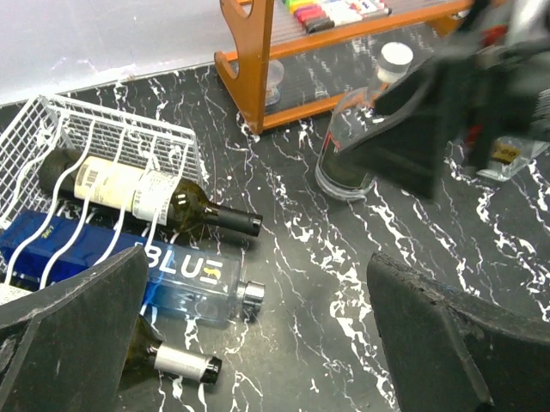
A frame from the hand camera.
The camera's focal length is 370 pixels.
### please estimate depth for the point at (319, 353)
Roughly 45.8 centimetres

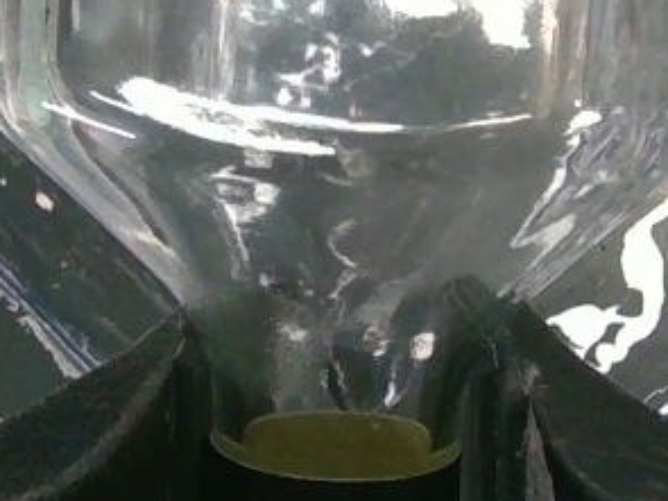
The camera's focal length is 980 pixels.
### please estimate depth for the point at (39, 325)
Roughly 39.0 centimetres

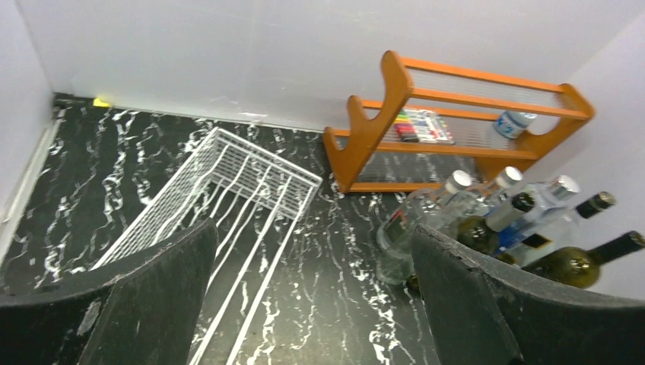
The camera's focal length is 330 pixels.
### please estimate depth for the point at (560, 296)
Roughly 6.4 centimetres

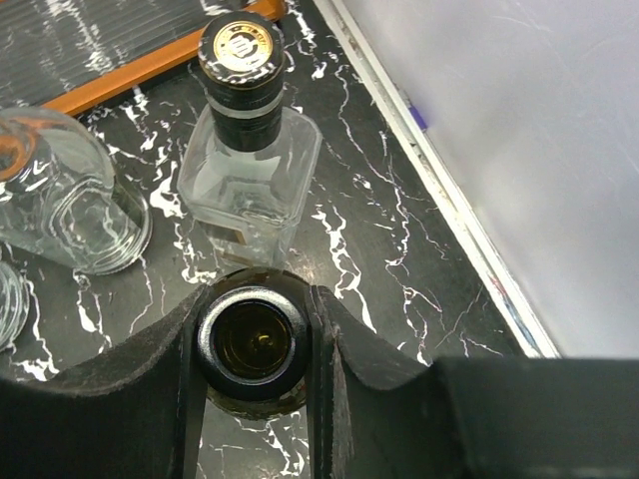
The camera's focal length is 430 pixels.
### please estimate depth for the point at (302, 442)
Roughly 37.1 centimetres

